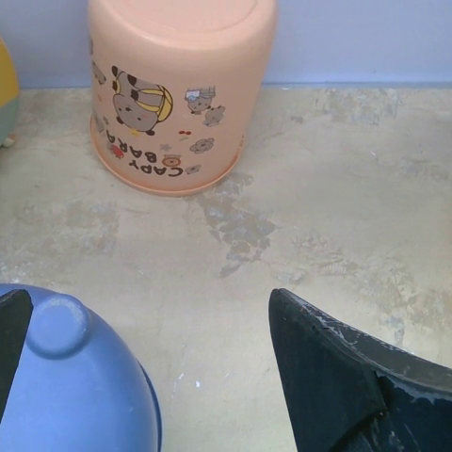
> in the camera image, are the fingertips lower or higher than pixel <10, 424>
higher
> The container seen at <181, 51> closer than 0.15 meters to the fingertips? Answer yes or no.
no
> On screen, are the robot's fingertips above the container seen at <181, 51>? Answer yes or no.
no
